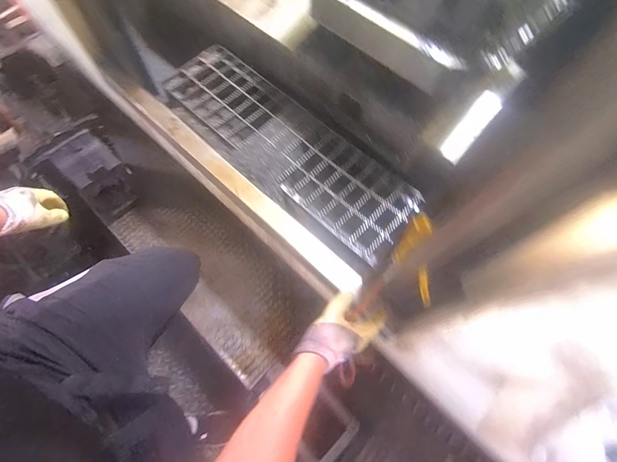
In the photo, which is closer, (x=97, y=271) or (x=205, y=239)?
(x=97, y=271)

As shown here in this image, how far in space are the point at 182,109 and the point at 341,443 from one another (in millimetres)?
1359

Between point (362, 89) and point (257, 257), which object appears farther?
point (257, 257)

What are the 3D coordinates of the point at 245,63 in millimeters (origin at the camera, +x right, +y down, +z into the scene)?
(-264, -703, 1293)

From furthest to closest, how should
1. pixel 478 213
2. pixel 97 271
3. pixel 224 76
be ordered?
pixel 224 76 → pixel 97 271 → pixel 478 213

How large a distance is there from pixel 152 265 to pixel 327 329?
1.279 ft

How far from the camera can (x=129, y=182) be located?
1.328 m

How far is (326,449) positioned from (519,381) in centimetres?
57.4

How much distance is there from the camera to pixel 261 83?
1.265m

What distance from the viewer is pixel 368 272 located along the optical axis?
0.965 metres

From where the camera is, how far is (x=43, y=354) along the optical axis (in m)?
0.499

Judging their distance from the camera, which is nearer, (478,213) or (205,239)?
(478,213)

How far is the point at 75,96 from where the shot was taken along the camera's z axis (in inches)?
56.51

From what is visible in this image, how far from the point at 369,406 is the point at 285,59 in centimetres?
134.9

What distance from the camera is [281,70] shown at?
123.5 cm

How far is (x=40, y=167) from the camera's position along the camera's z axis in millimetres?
1065

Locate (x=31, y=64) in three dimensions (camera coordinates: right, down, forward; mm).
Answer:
(-1173, -704, 1308)

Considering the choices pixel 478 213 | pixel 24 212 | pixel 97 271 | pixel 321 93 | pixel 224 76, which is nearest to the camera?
pixel 478 213

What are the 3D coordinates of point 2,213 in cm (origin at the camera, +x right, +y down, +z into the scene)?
(-49.7, -2.9, 50.1)

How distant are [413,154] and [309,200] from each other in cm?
38.6

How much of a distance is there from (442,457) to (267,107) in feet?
4.786

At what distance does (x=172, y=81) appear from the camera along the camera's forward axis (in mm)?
1243

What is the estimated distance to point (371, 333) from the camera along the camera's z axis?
0.563 m
